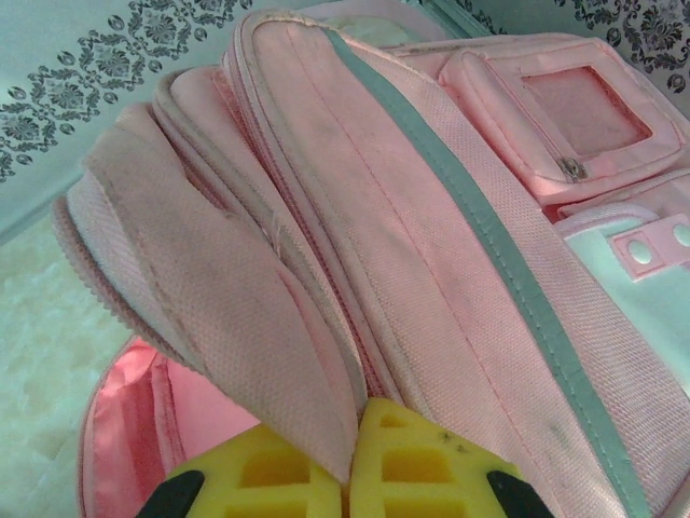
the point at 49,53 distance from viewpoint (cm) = 39.8
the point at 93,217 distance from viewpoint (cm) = 7.7
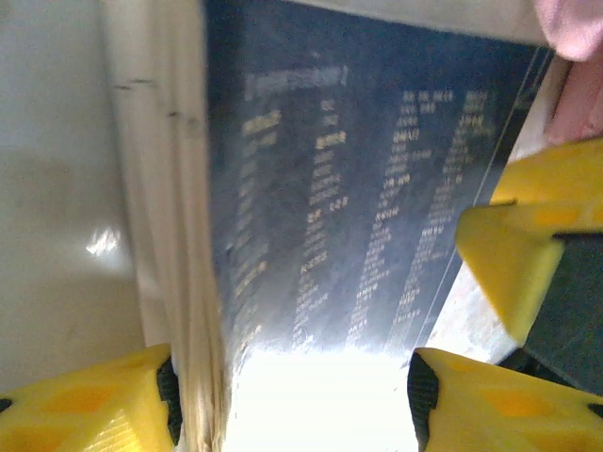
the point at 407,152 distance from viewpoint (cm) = 10.2
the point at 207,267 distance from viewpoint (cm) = 8.4
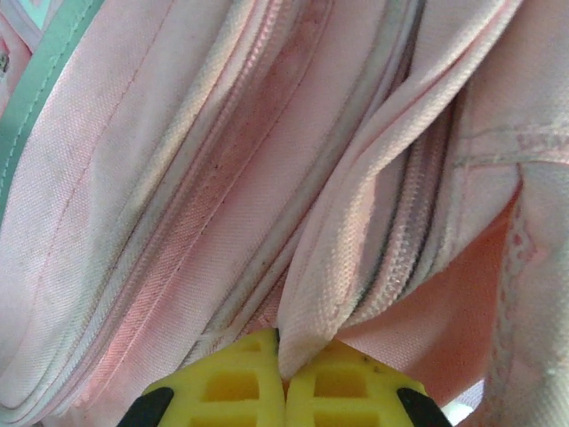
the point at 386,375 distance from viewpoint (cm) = 7.3
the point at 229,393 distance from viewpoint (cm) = 7.7
